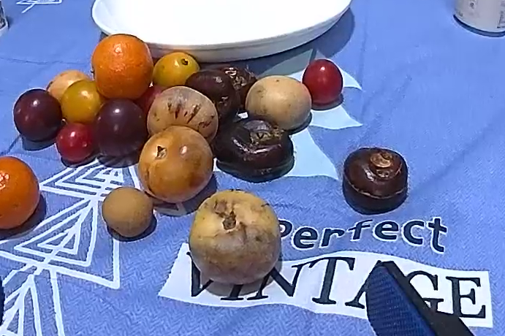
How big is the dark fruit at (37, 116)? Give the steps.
Real span ≈ 3.9 cm
Endpoints: (37, 89), (37, 141)
Apparent span = 141 − 89 = 52 px
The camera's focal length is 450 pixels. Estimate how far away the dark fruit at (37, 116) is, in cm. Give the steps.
Distance from the camera = focal length × real span ÷ apparent span = 450 × 3.9 ÷ 52 = 33.8 cm
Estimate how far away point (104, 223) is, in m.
0.26
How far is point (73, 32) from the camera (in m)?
0.48
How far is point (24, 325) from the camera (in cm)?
20.6
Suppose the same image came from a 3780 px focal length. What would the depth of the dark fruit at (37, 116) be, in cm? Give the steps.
Distance from the camera = focal length × real span ÷ apparent span = 3780 × 3.9 ÷ 52 = 283.5 cm
